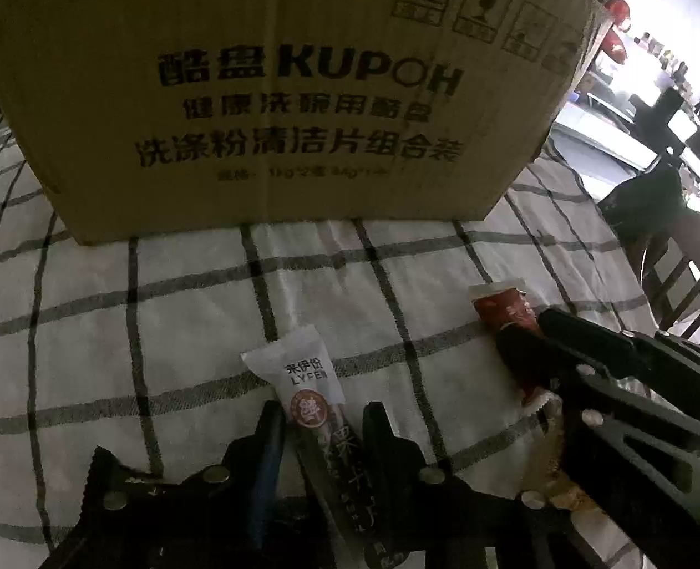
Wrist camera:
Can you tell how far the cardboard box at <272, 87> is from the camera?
Close to 9.8 centimetres.

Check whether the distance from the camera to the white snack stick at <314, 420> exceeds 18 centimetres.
nope

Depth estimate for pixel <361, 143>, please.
Maybe 12.9 centimetres.

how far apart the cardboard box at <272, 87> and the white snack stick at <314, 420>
Somewhere around 11.2 centimetres.

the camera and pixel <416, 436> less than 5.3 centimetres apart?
nope

